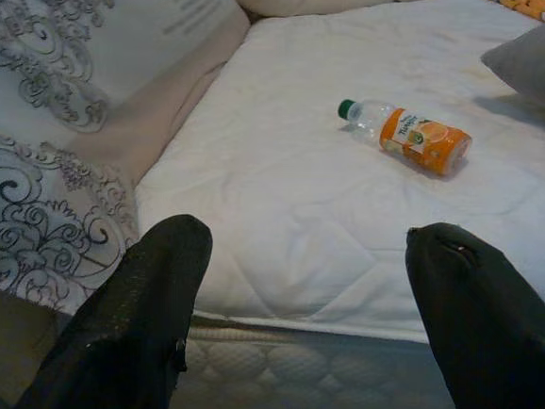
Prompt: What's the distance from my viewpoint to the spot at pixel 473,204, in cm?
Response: Looks like 40.8 cm.

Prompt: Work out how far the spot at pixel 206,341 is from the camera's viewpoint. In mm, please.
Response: Its depth is about 422 mm.

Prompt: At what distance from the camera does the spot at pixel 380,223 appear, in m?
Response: The depth is 0.408 m.

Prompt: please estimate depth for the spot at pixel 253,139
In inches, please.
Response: Somewhere near 23.6 in.

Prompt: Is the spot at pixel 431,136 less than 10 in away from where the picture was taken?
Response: No

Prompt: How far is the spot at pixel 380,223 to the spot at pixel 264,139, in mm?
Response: roughly 254 mm

